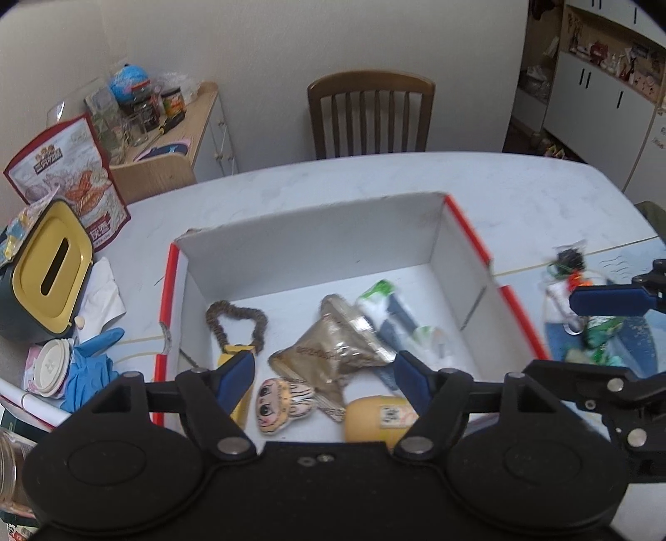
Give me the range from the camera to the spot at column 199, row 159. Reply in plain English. In this image, the depth of the spot at column 199, row 159 is roughly 0.575 m.
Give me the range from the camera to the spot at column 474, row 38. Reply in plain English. In this image, the depth of the spot at column 474, row 38 is roughly 0.827 m.
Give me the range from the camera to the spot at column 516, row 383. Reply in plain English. In this image, the depth of the spot at column 516, row 383 is roughly 0.086 m.
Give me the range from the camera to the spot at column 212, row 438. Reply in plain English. In this image, the depth of the spot at column 212, row 438 is roughly 0.061 m.
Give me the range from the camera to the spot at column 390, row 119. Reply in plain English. In this image, the depth of the spot at column 390, row 119 is roughly 1.001 m.
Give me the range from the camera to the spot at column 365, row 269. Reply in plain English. In this image, the depth of the spot at column 365, row 269 is roughly 0.357 m.
